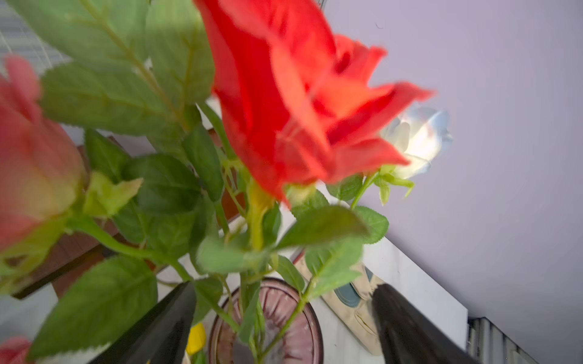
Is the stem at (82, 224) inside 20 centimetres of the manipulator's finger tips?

yes

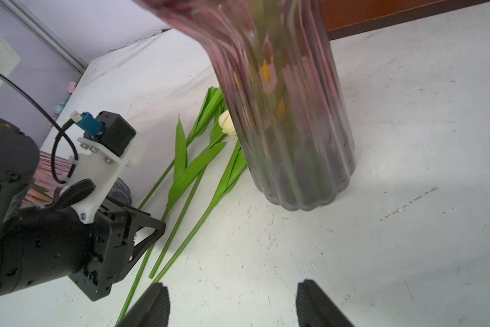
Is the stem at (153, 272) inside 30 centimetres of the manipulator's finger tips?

yes

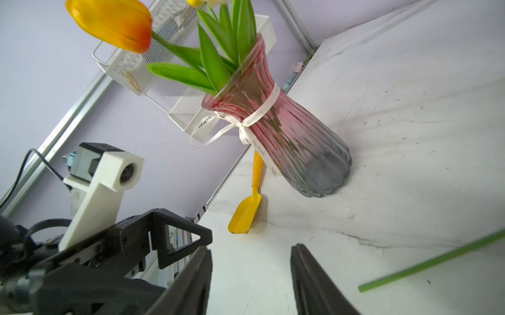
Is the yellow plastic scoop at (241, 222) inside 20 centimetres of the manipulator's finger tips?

no

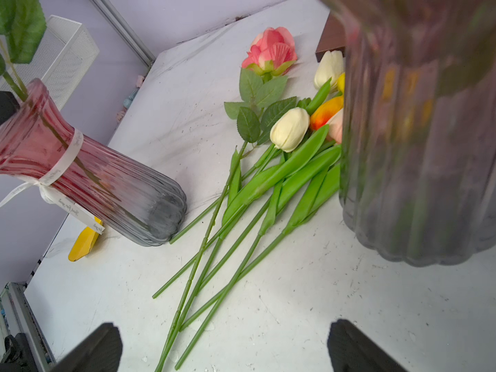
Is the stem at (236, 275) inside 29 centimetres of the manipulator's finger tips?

yes

